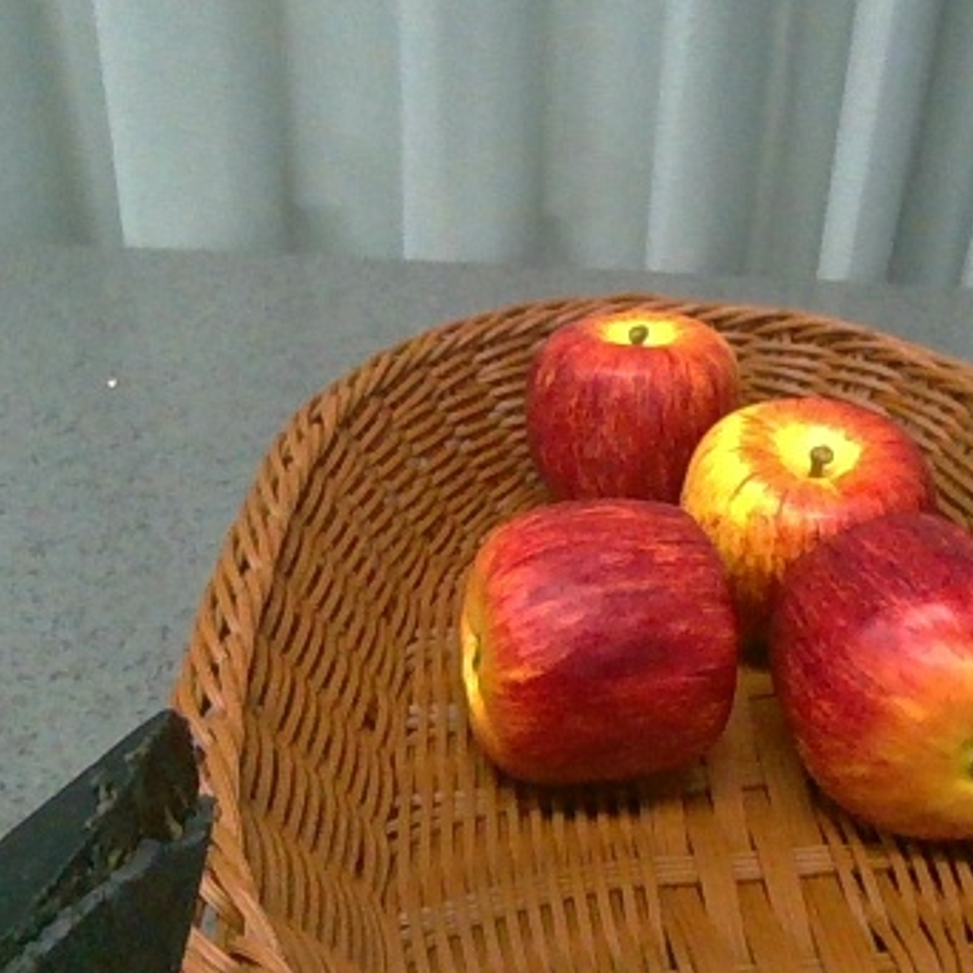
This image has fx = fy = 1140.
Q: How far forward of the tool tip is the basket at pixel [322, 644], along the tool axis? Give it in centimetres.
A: 15.2
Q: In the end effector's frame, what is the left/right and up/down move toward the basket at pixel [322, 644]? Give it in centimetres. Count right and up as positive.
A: (-6.5, -10.9)
